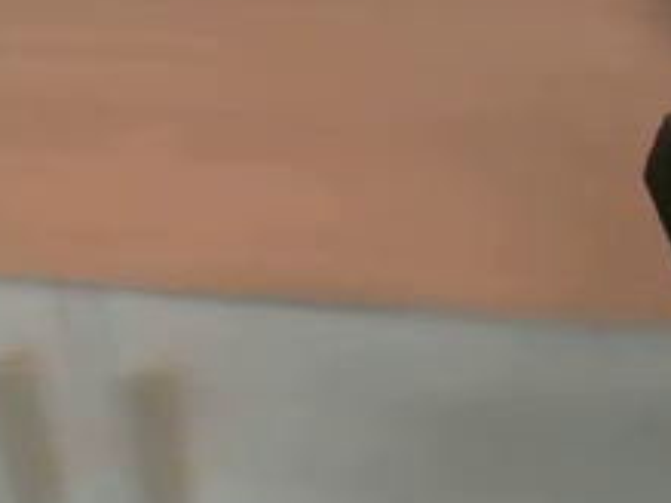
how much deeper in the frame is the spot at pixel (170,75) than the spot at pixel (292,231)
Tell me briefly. Approximately 8 cm.
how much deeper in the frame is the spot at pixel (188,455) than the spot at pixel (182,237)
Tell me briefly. Approximately 13 cm.
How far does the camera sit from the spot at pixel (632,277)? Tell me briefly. 47 cm.
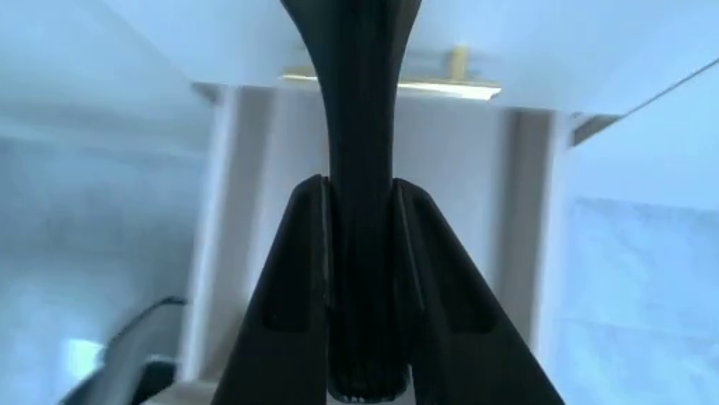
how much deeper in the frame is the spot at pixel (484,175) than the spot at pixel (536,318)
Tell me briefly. Approximately 15 cm.
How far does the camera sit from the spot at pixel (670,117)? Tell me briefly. 39 cm.
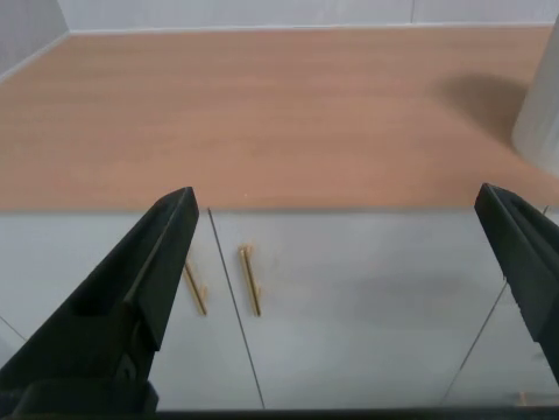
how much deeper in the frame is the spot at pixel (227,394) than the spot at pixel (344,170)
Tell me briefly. Approximately 47 cm.
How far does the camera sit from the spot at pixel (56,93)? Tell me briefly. 67 cm.
